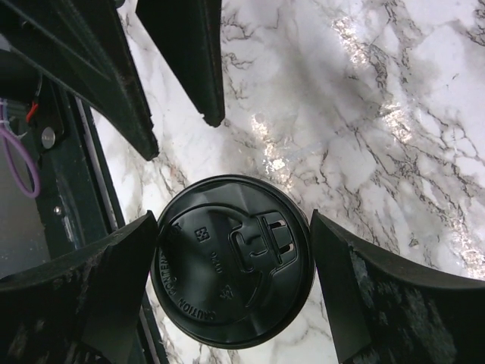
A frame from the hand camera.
- Could you estimate how far the lid is from the camera? In cm, please. A rough figure will do.
- The distance from the camera to the lid comes out to 14 cm.
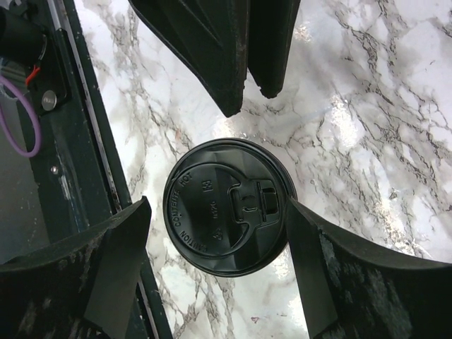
- Could you estimate how far the lid is from the camera? In cm, please. A rough figure will do.
- The distance from the camera to the lid comes out to 17 cm.
